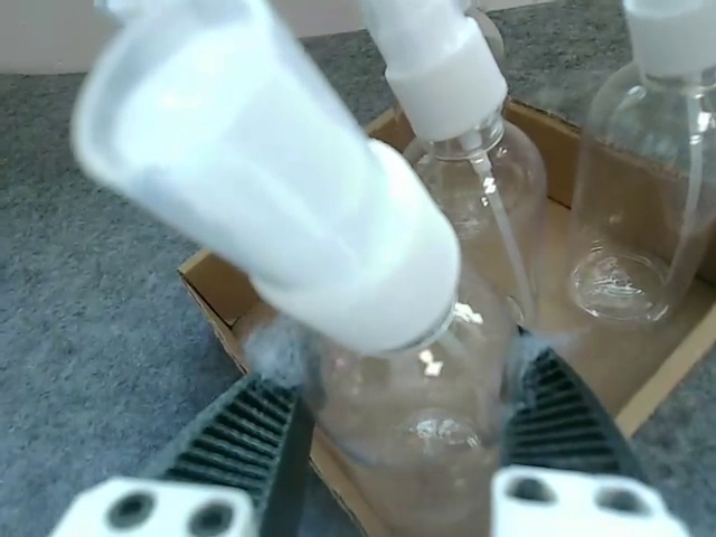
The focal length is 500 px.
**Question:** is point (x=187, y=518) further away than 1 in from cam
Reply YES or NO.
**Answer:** YES.

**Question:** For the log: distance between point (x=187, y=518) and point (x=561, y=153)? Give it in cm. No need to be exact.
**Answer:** Approximately 20 cm.

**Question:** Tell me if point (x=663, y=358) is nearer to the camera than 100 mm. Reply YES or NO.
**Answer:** NO.

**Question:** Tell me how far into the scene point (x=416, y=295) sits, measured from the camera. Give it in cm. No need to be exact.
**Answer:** 8 cm, roughly.

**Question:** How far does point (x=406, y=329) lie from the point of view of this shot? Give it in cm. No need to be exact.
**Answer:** 8 cm, roughly.

